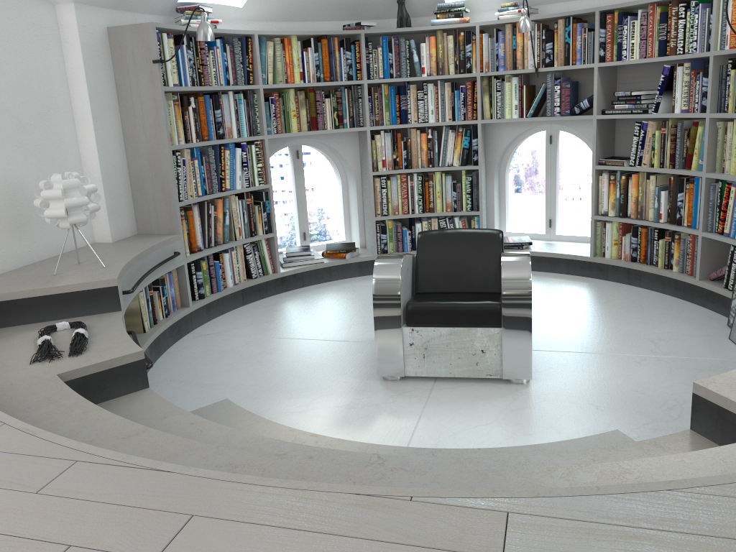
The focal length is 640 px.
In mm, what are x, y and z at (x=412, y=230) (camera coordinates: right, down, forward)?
(397, -235, 5637)

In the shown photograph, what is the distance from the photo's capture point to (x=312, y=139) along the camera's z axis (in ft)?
18.2

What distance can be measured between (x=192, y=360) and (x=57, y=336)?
3.56 feet

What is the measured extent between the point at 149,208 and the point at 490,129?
2.98 meters

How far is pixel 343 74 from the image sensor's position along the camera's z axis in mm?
5246

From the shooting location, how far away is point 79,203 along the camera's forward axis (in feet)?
10.8

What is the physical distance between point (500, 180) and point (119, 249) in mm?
3423

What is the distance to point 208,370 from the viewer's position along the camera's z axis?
3769 millimetres

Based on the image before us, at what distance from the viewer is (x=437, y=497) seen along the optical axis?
4.26 ft

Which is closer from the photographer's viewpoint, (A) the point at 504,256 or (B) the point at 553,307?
(A) the point at 504,256

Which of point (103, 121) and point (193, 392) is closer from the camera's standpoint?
point (193, 392)

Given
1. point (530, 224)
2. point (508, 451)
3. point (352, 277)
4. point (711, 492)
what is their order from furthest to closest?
point (530, 224) > point (352, 277) > point (508, 451) > point (711, 492)

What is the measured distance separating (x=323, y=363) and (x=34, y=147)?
2.10 metres

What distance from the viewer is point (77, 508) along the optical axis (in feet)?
4.38

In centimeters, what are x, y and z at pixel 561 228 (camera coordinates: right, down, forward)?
(864, -125, 2842)

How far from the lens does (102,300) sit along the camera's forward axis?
3232 millimetres

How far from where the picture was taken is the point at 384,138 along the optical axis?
5428 mm

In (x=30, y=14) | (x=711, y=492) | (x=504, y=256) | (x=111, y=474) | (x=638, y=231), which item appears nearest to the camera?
(x=711, y=492)

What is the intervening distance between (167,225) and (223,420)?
76.7 inches

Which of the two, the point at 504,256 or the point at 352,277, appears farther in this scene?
the point at 352,277

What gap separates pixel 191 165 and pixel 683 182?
3.40 m

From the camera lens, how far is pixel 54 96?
3.85 m

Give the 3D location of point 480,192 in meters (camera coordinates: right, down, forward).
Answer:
(0.96, -0.55, 5.44)
